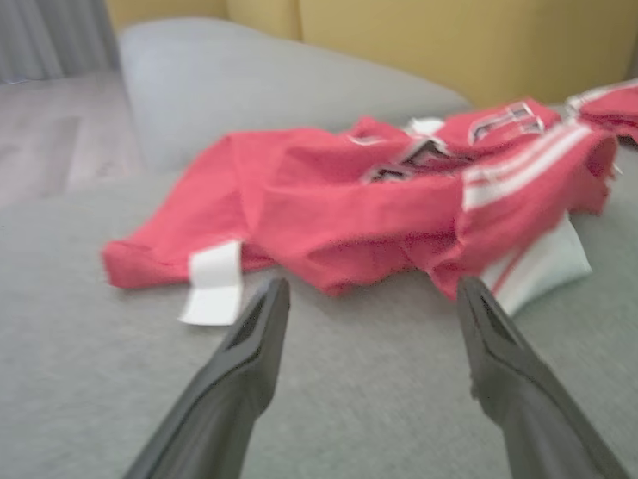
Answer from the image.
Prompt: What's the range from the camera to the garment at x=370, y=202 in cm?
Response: ~20.1 centimeters

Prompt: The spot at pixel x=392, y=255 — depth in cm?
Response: ~21.1 centimeters

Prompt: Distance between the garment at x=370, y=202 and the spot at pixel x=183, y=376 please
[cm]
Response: ~11.2 centimeters

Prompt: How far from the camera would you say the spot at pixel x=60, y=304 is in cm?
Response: ~22.8 centimeters

